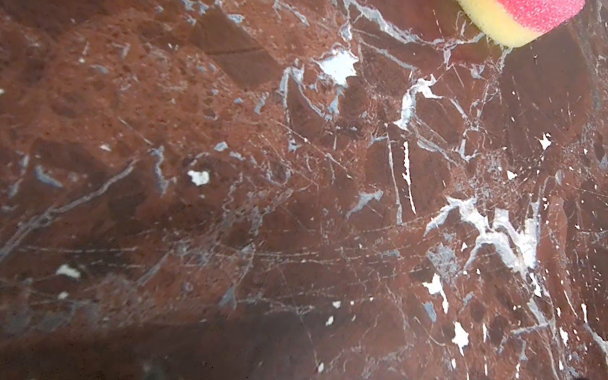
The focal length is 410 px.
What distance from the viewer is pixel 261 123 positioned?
0.508ft

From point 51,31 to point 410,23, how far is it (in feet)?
0.508

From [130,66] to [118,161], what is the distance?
0.030 metres

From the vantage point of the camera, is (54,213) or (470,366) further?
(470,366)

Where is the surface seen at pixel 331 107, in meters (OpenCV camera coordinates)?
(0.013, -0.033, 0.171)

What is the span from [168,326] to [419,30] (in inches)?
6.85

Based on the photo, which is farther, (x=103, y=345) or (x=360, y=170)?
(x=360, y=170)

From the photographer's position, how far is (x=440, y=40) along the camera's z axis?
0.216 meters

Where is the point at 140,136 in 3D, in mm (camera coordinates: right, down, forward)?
(-49, -16, 135)

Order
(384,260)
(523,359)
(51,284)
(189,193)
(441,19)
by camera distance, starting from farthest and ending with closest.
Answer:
(441,19) → (523,359) → (384,260) → (189,193) → (51,284)

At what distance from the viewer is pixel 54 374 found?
114mm

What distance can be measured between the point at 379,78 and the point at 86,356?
5.73 inches

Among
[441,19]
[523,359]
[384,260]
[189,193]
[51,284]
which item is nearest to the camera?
[51,284]

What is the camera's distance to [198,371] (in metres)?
0.128

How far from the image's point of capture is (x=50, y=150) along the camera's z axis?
124mm

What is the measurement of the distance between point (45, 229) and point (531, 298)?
212 millimetres

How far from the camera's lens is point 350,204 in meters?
0.165

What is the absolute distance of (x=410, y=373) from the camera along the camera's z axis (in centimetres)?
16.1

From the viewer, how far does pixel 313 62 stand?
0.172 meters

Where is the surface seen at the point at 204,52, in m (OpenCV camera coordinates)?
(-0.034, -0.046, 0.151)

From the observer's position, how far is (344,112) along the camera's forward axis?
0.569ft

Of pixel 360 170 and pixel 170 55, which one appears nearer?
pixel 170 55

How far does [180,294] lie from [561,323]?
0.202m
